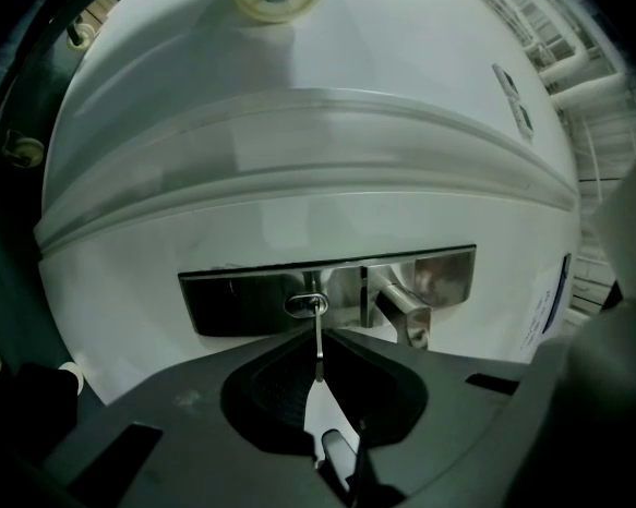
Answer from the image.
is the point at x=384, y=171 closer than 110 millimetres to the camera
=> No.
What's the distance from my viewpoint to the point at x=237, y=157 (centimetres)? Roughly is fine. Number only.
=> 12
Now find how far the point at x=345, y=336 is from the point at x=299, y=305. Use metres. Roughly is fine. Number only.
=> 0.05
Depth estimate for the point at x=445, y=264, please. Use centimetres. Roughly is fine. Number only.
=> 14
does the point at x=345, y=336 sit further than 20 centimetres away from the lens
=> No.
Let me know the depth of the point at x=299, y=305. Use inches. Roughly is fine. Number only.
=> 5
